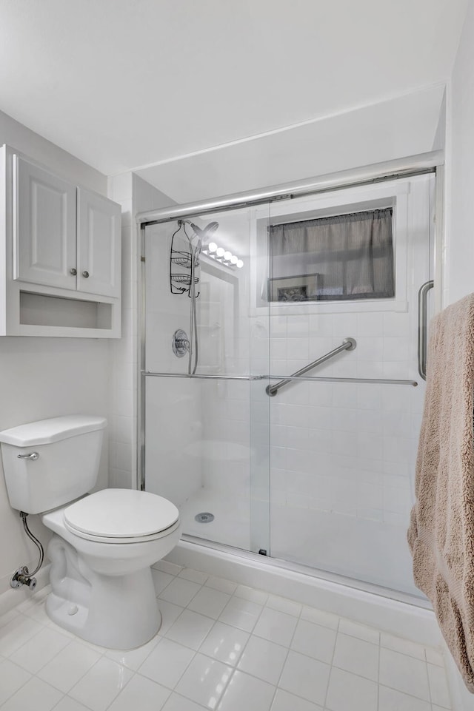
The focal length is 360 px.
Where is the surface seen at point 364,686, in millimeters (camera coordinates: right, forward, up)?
(425, 1197, -1111)

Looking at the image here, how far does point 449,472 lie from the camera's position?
0.63 m

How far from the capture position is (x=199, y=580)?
5.70 feet

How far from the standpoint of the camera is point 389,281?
1.90m

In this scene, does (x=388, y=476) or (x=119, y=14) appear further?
(x=388, y=476)

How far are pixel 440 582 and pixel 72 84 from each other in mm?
1951

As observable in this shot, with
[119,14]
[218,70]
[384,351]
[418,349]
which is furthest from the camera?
[384,351]

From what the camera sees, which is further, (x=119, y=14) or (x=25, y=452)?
(x=25, y=452)

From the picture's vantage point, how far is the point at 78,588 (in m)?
1.50

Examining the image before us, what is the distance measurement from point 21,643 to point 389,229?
7.97ft

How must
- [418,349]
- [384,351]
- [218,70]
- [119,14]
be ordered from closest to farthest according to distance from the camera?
1. [119,14]
2. [218,70]
3. [418,349]
4. [384,351]

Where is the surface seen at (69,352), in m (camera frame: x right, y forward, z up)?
(-0.85, 1.82, 0.02)

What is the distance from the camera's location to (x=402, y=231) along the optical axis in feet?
6.01

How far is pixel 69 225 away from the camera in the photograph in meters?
1.62

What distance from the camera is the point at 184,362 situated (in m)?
2.02

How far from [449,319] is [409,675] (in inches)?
50.7

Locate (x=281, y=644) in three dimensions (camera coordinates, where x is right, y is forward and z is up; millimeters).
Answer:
(168, 1363, -1104)

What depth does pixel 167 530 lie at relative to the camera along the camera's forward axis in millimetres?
1333

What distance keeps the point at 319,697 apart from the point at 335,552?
68 cm

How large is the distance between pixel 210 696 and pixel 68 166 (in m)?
2.32

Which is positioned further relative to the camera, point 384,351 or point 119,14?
point 384,351

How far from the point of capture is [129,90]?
1.41 metres

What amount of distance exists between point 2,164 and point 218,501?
186 cm
